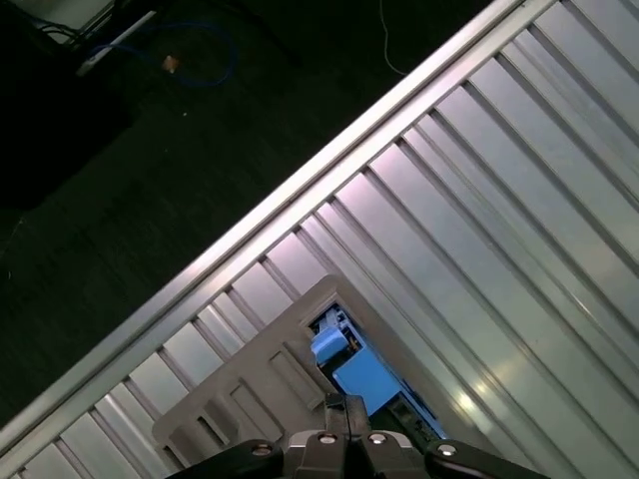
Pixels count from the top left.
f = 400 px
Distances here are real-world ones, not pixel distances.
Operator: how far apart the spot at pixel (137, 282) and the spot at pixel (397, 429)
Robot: about 113.5 centimeters
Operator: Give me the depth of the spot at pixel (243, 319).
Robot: about 34.3 centimeters
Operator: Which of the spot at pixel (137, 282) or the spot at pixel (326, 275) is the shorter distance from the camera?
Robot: the spot at pixel (326, 275)
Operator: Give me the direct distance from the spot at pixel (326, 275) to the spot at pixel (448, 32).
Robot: about 116.8 centimeters
